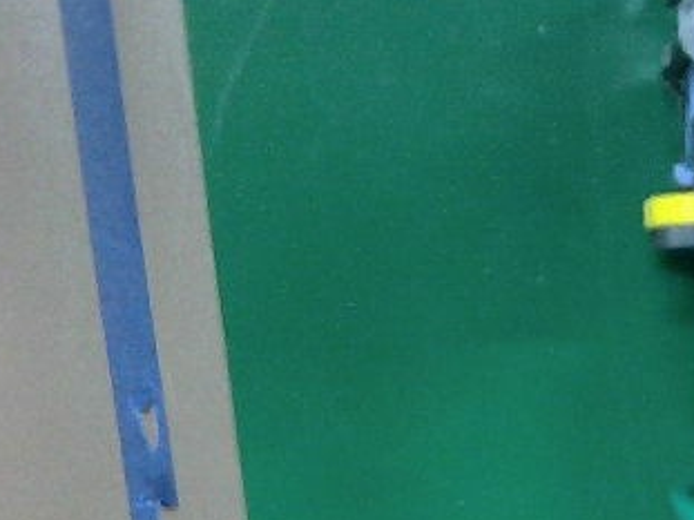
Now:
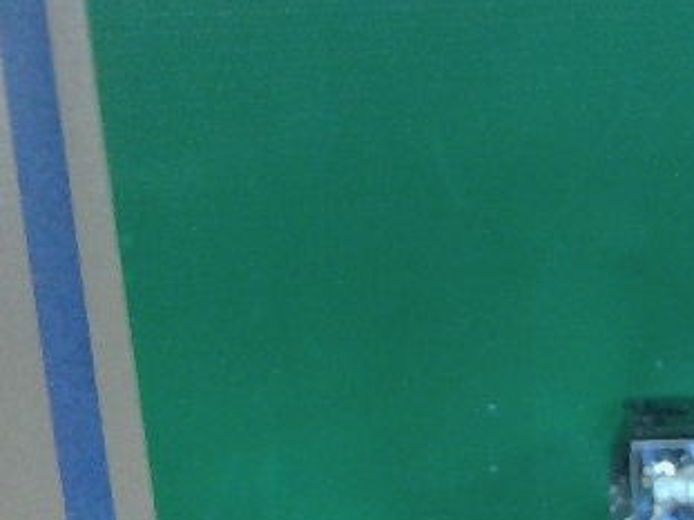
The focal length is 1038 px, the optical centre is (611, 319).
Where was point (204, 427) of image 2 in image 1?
[263, 205]
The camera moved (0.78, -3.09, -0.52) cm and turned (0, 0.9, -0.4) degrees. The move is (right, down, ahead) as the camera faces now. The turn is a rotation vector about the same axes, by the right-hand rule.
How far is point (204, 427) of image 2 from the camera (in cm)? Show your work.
Same point in image 1: (263, 205)
Lens distortion: small
Corrected for the turn = (263, 205) rotated by (0, -0.9, 0.4) degrees = (246, 202)
Disparity in y = 202 - 427 = -225 px
Pixels from centre = 202 - 319 = -117 px
Depth = (focal length × move down - pixels from centre × move ahead) / disparity = (1038 × (-3.09) - (-117) × (-0.52)) / (-225) = (-3207.42 - 60.84) / (-225) = -3268.26 / (-225) = 14.5 cm
